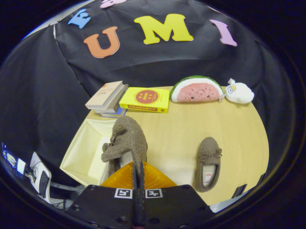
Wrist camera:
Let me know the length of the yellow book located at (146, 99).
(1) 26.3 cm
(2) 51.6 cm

(1) 26.3 cm

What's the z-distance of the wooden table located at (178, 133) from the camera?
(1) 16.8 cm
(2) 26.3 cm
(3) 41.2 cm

(3) 41.2 cm

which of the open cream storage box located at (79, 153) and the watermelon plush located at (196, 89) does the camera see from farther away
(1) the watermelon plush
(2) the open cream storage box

(1) the watermelon plush

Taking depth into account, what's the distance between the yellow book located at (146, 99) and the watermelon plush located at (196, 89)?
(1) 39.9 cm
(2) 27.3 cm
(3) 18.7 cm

(2) 27.3 cm

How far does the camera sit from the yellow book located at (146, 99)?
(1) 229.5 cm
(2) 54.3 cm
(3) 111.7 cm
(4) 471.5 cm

(2) 54.3 cm

